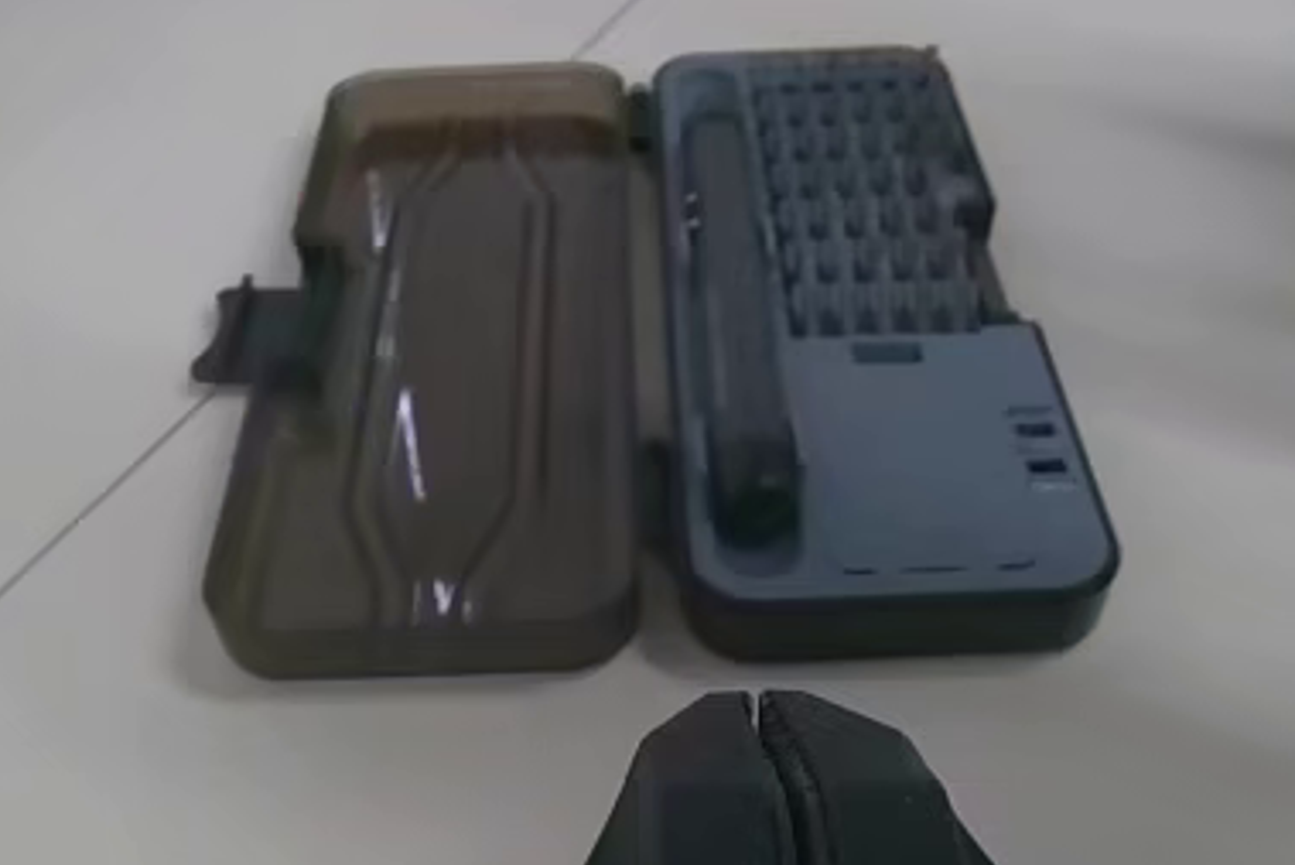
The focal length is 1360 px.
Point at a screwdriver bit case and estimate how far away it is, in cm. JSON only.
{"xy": [879, 490], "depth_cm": 25.2}
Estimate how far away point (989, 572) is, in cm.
23.9
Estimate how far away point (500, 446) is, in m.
0.28
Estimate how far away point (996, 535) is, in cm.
24.4
